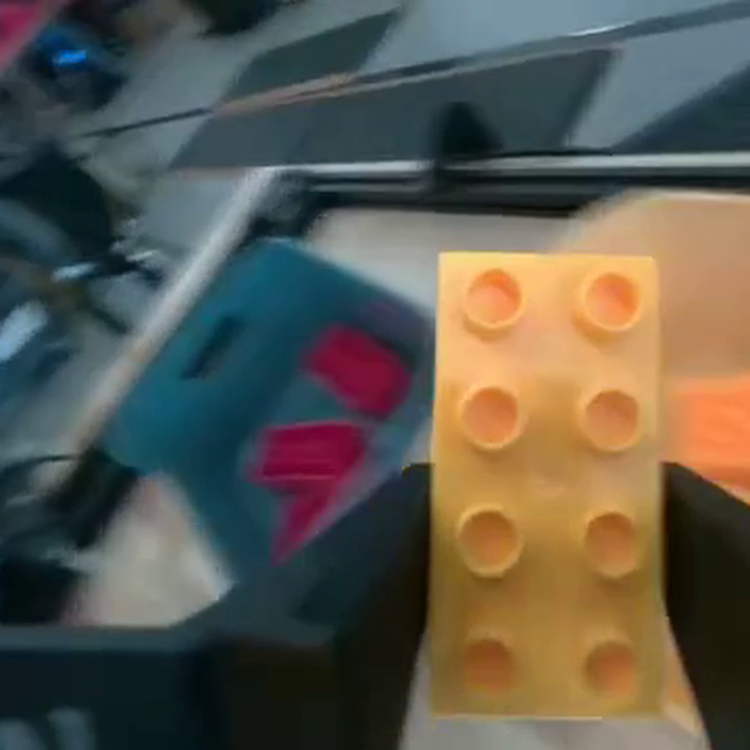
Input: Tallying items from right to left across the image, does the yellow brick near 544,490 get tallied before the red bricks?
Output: yes
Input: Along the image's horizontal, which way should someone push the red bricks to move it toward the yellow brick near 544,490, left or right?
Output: right
